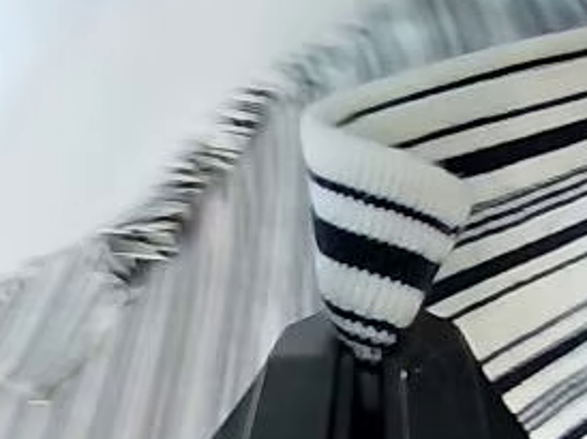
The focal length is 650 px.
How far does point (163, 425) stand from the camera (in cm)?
24.3

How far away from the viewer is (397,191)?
0.072 meters

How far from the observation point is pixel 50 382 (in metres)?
0.317

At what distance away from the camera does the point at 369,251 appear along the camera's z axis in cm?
7.3

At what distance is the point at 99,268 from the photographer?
0.354 metres

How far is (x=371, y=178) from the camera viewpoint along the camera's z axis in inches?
2.82
